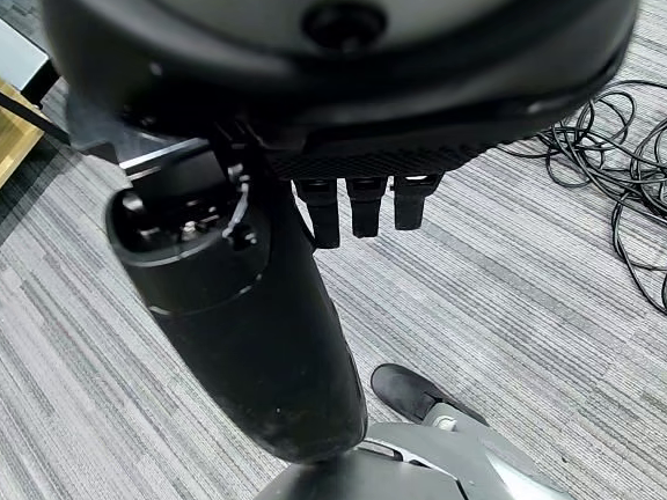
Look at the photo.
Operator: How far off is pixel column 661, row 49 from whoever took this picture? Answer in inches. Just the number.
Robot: 25.0
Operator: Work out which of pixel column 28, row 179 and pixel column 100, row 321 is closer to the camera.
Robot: pixel column 100, row 321
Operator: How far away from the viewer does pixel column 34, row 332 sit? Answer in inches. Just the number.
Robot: 32.3
